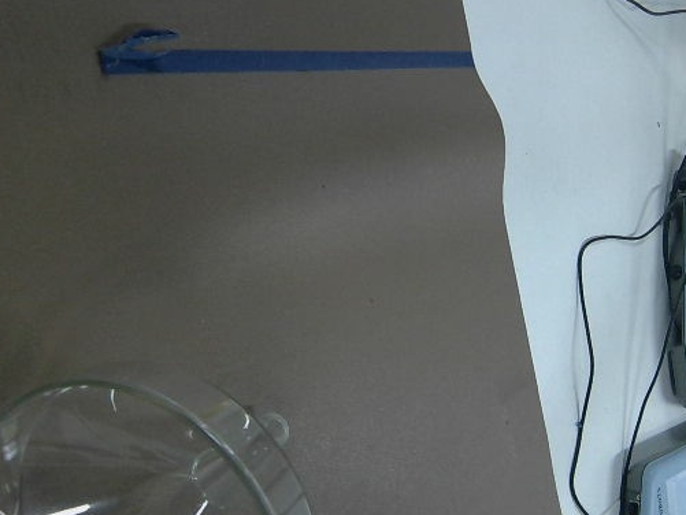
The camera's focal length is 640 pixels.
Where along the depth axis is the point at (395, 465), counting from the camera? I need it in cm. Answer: 31.6 centimeters
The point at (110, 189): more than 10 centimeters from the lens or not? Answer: Yep
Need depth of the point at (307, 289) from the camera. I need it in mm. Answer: 293 millimeters
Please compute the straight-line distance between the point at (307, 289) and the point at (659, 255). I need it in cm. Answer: 54.5 centimeters
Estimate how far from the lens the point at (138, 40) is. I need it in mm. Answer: 252 millimeters
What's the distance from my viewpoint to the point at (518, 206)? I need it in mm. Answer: 554 millimeters
